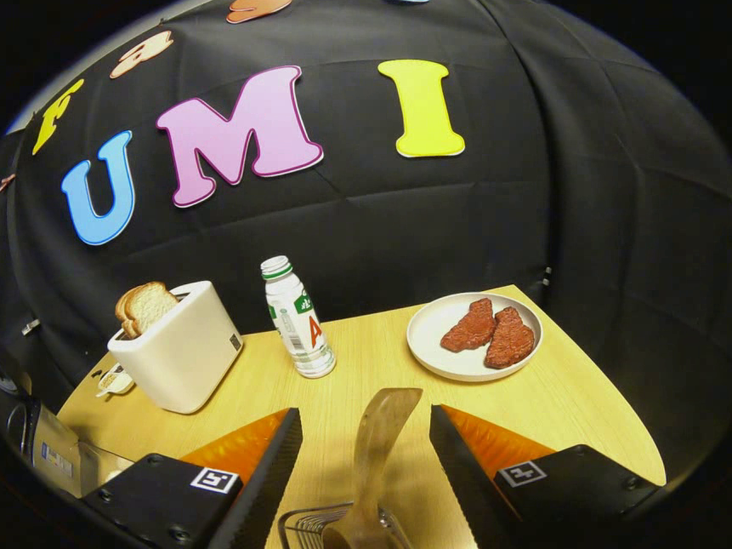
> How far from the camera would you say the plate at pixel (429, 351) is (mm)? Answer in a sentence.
The range from the camera to the plate at pixel (429, 351) is 375 mm.
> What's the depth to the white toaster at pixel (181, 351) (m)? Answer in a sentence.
The range from the camera to the white toaster at pixel (181, 351) is 0.337 m.
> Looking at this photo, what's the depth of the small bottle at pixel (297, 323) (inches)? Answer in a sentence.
The small bottle at pixel (297, 323) sits 13.6 in from the camera.
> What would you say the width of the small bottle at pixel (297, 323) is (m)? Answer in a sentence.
A gripper closing on the small bottle at pixel (297, 323) needs an opening of about 0.057 m.
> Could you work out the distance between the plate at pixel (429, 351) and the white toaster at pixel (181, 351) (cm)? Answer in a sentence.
The Euclidean distance from the plate at pixel (429, 351) to the white toaster at pixel (181, 351) measures 36.9 cm.
